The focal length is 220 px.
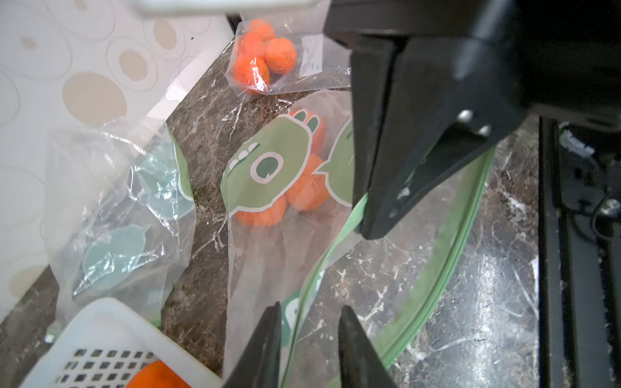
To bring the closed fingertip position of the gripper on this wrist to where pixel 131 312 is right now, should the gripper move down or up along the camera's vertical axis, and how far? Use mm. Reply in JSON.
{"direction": "down", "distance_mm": 53}

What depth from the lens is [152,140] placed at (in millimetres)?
321

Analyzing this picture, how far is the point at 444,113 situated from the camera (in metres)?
0.064

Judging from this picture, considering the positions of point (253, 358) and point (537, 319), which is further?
point (537, 319)

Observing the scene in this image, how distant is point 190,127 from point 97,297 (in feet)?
1.140

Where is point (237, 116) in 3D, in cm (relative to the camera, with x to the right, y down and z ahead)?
(-15.2, -15.3, 46.8)

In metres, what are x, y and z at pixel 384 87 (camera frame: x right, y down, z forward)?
(0.027, -0.035, 0.078)

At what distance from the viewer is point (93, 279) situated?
273 mm

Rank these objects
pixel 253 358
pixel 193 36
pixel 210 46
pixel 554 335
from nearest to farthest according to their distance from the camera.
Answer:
pixel 253 358 < pixel 554 335 < pixel 193 36 < pixel 210 46

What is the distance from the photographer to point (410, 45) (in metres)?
0.066

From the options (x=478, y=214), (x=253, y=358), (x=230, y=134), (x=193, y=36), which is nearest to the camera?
(x=253, y=358)

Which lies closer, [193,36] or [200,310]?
[200,310]

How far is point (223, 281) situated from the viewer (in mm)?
302

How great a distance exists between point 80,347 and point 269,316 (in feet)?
0.846

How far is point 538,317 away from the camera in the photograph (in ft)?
0.678

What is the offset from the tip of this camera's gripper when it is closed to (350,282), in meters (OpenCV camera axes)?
(0.051, 0.050, 0.166)

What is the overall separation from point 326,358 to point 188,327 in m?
0.298

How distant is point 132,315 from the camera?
197 mm

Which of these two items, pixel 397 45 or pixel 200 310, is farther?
pixel 200 310

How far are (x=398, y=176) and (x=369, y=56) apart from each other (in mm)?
43

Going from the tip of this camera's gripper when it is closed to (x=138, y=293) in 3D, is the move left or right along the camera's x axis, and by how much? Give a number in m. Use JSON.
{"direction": "left", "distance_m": 0.207}

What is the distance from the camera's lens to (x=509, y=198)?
26.1cm

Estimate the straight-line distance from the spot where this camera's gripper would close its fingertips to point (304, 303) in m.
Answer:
0.010

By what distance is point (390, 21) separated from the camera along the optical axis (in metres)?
0.072

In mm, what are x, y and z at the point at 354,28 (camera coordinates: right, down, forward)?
(18, -60, 84)

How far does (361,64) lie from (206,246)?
1.091ft

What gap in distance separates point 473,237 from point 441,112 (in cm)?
25.2
